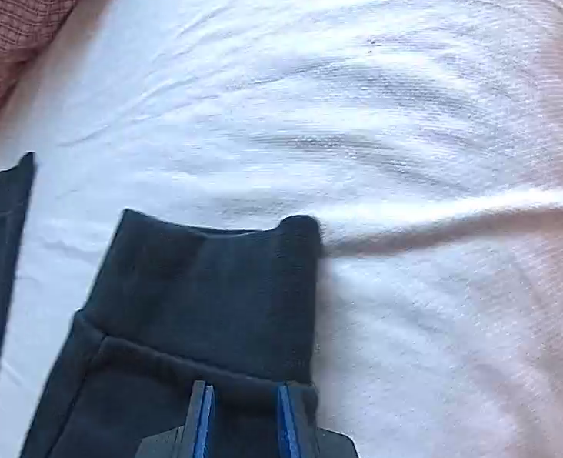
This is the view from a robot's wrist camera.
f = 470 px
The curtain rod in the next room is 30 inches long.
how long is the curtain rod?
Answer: 30 inches
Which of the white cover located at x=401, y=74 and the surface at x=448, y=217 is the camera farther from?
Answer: The white cover located at x=401, y=74.
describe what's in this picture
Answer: A dark garment with a wide cuff lies on a wrinkled white fabric, with the gripper's two blue-edged fingers at the bottom and a bit of reddish textured cloth in the top left corner.
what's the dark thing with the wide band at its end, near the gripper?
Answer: a dark garment with a cuff
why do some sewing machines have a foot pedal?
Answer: It lets the user control the stitching speed while keeping both hands free to guide the fabric.
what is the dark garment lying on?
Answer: a white fabric cover
